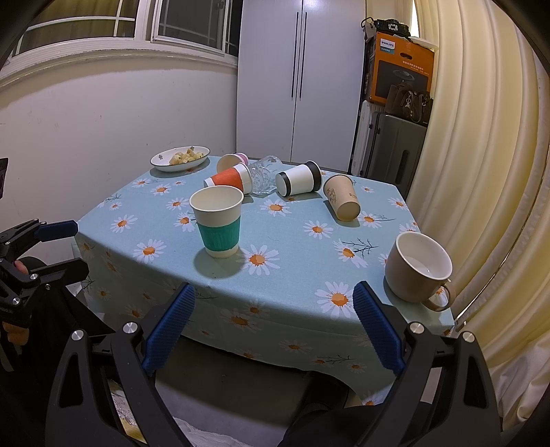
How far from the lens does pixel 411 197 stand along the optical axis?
109.9 cm

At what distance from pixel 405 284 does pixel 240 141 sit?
1.807 m

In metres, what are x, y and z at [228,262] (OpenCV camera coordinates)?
(-0.066, 0.051, 0.307)

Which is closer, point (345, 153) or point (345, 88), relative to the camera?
point (345, 88)

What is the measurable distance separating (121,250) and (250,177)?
29.5 centimetres

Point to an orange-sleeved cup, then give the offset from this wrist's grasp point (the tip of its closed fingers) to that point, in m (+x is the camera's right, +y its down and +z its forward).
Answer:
[229,179], offset (-0.090, -0.138, 0.289)

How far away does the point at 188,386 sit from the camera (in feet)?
1.475

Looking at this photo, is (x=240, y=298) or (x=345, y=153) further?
(x=345, y=153)

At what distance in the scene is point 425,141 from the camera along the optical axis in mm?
909

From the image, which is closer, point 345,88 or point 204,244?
point 204,244

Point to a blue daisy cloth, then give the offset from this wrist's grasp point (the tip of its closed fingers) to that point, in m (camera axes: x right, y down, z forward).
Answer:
[296, 248], offset (0.037, -0.005, 0.212)

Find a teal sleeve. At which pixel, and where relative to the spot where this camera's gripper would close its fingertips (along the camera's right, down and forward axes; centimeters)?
[220, 237], offset (-7.2, -2.5, 15.6)

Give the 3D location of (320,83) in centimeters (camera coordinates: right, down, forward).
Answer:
(36.8, -111.6, 131.8)

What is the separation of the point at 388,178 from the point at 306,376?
115.0 cm

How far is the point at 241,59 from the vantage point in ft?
4.306

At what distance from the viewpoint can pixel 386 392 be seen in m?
0.263

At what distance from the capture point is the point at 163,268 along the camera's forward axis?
28.5 cm

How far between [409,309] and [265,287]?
21.1 cm

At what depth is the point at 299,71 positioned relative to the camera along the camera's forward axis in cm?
129.2

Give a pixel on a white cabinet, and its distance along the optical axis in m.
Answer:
[299, 79], 1.335 m

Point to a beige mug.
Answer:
(418, 267)

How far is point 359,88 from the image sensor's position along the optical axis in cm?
125.7

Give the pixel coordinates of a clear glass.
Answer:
[263, 175]
